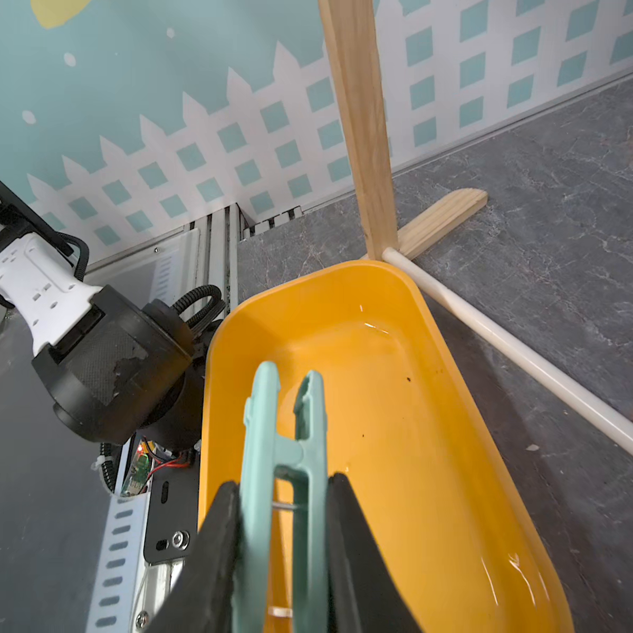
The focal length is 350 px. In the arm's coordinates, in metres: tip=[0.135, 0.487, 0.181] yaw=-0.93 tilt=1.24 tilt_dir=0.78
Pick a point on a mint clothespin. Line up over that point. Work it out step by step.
Mint clothespin: pixel (259, 416)
Spot straight below the gripper: (278, 508)
Gap right in the picture ≈ 0.001 m
Gap up in the picture ≈ 0.015 m
Picture right, in the arm's axes = (cos(yaw), sin(yaw)) = (cos(-0.93), sin(-0.93)) = (0.598, -0.802)
Picture up, in the arm's axes = (-sin(yaw), cos(yaw)) = (0.802, 0.598)
Move = gap right * picture right + gap up * picture up = 0.001 * (0.598, -0.802) + 0.015 * (0.802, 0.598) = (0.013, 0.008) m
New position = tip + move = (0.135, 0.487) + (0.013, 0.008) = (0.148, 0.495) m
Length of the move = sqrt(0.013^2 + 0.008^2) = 0.015 m
Lined up before the move (within 0.02 m)? 0.015 < 0.02, so yes
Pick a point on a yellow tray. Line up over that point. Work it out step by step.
Yellow tray: pixel (408, 410)
Spot straight below the gripper: (278, 508)
Gap right in the picture ≈ 0.041 m
Gap up in the picture ≈ 0.099 m
Picture right, in the arm's axes = (cos(yaw), sin(yaw)) = (cos(-0.93), sin(-0.93)) = (0.598, -0.802)
Picture up, in the arm's axes = (-sin(yaw), cos(yaw)) = (0.802, 0.598)
Move = gap right * picture right + gap up * picture up = 0.041 * (0.598, -0.802) + 0.099 * (0.802, 0.598) = (0.104, 0.026) m
New position = tip + move = (0.135, 0.487) + (0.104, 0.026) = (0.239, 0.513) m
Length of the move = sqrt(0.104^2 + 0.026^2) = 0.107 m
Lined up before the move (within 0.02 m)? 0.107 >= 0.02, so no
